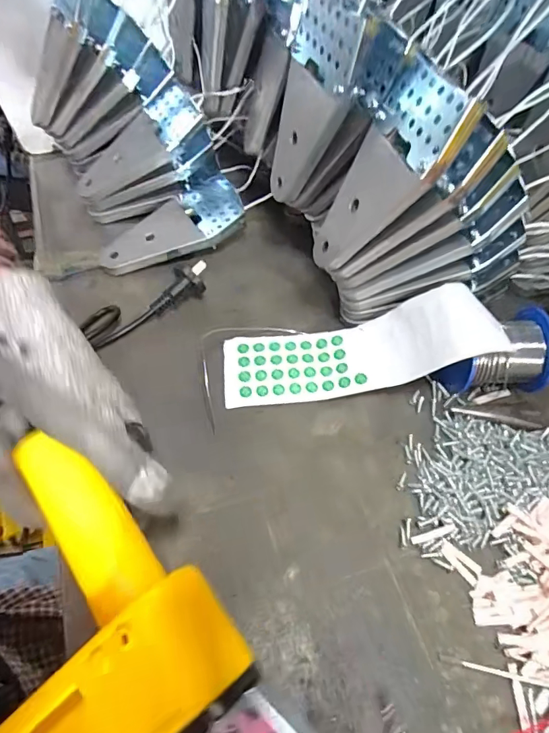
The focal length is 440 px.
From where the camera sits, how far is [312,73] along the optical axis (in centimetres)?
30.3

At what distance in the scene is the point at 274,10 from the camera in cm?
34.7

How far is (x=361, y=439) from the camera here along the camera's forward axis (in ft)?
1.093

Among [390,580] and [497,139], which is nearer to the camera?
[497,139]

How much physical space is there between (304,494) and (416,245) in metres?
0.191

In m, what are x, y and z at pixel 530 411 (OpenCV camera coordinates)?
(0.189, 0.033, 0.327)

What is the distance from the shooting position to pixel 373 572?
284 mm

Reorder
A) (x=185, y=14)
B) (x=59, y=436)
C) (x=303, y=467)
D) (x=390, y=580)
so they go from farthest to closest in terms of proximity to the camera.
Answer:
(x=185, y=14) → (x=303, y=467) → (x=390, y=580) → (x=59, y=436)

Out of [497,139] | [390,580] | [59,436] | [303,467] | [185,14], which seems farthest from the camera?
[185,14]

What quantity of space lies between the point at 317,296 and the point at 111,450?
24.8 centimetres

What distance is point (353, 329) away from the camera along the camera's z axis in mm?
367

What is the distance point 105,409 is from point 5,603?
0.301m

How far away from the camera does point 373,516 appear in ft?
0.999

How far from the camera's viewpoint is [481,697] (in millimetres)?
251

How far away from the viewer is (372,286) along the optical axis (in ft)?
1.123

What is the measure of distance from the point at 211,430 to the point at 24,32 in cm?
42.7

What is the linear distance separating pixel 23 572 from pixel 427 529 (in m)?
0.424

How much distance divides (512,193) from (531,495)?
0.663ft

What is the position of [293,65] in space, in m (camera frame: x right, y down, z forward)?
(0.013, -0.216, 0.317)

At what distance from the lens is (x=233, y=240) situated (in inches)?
17.05

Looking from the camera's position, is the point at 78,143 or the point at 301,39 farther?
the point at 78,143

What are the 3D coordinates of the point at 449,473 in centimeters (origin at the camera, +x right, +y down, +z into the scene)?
(12.3, 7.5, 31.2)
